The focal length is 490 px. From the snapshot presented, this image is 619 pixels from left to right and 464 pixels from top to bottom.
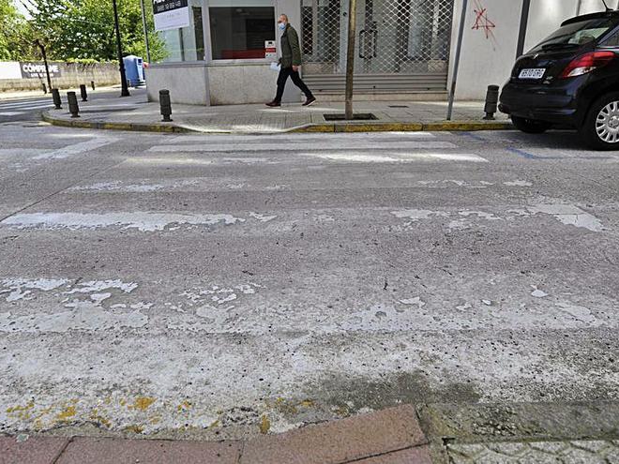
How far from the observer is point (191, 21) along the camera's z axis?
1324cm

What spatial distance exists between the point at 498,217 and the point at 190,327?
2838mm

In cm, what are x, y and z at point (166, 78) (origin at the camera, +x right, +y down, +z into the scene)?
(-434, -466, 1462)

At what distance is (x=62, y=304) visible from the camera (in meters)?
2.65

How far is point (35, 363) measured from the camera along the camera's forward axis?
83.6 inches

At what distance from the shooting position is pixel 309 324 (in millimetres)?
2464

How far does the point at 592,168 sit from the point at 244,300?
5.07 meters

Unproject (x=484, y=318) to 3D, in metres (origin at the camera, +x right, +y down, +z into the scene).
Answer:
(0.88, 0.44, 2.53)

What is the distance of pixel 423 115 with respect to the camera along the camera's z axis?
422 inches

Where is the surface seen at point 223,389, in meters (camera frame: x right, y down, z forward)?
(-0.35, 0.64, 1.97)

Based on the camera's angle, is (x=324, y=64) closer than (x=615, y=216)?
No

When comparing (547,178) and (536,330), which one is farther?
(547,178)

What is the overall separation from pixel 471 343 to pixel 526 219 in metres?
2.14

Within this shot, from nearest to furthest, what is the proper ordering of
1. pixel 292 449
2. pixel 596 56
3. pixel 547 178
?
pixel 292 449
pixel 547 178
pixel 596 56

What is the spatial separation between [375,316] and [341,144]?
559 centimetres

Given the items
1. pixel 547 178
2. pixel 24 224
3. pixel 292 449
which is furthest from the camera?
pixel 547 178

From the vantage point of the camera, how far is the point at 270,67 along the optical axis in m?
13.0

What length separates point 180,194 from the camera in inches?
193

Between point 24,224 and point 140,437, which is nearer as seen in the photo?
point 140,437

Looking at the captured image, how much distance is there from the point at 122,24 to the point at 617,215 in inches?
1581

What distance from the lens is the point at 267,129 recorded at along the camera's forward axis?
9440 mm

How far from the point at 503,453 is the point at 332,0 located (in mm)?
14204

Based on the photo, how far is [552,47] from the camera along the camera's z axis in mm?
7317
